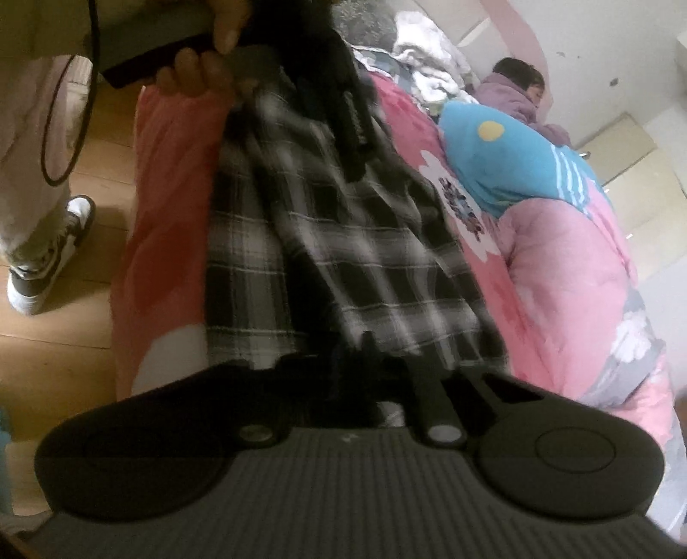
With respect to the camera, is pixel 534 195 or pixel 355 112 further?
pixel 534 195

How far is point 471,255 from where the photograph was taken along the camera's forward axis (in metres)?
0.48

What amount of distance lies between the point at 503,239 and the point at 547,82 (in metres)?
1.21

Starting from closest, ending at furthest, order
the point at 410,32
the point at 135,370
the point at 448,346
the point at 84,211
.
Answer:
1. the point at 135,370
2. the point at 448,346
3. the point at 84,211
4. the point at 410,32

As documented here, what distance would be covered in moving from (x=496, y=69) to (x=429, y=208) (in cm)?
107.1

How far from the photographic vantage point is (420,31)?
642mm

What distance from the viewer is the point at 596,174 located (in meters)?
1.66

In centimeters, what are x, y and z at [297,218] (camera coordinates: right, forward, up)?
(-3.2, 19.5, 2.8)

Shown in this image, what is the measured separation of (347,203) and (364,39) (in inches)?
23.93

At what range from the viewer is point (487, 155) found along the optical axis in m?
0.59

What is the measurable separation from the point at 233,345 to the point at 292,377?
2.60 inches

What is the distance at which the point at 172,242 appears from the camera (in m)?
0.16

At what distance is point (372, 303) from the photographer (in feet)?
0.68

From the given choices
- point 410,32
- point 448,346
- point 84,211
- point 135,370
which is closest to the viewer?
point 135,370

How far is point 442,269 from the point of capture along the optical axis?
303mm

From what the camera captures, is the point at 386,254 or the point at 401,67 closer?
the point at 386,254

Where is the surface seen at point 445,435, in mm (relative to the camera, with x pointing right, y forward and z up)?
(19, 54, -33)

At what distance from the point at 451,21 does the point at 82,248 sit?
4.001 ft

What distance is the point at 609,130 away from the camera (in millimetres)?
1587

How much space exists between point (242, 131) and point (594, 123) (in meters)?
2.40

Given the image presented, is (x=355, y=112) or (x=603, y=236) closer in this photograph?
(x=355, y=112)

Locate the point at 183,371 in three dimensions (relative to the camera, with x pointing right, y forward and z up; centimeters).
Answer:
(-7.6, 12.8, -4.9)

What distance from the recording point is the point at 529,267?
0.53m
